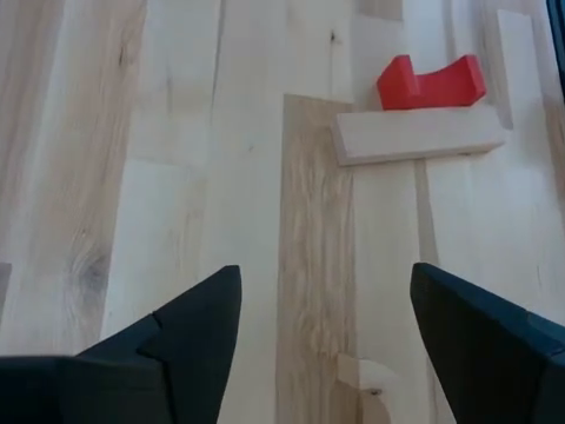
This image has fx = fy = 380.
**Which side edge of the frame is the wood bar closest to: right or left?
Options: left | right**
right

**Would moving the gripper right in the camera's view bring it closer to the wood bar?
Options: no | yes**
yes

